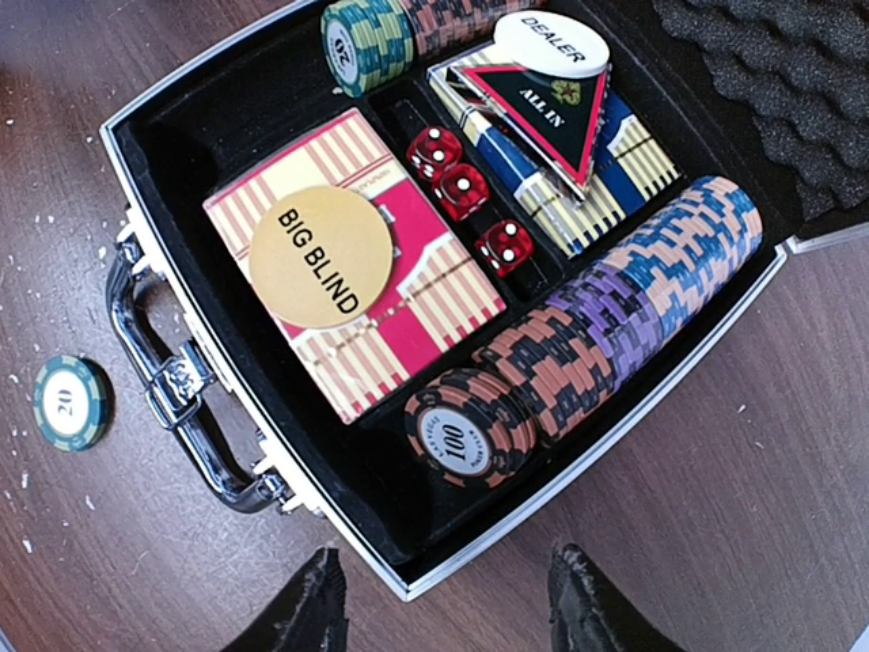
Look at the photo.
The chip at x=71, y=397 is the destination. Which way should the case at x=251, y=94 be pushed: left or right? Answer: Left.
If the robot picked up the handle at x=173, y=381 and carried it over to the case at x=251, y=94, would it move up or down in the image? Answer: Up.
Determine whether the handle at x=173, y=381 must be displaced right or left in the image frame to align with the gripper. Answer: Right.
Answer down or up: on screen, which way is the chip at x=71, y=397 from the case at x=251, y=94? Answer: Down.
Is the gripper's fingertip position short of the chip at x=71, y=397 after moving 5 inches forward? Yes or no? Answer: No.
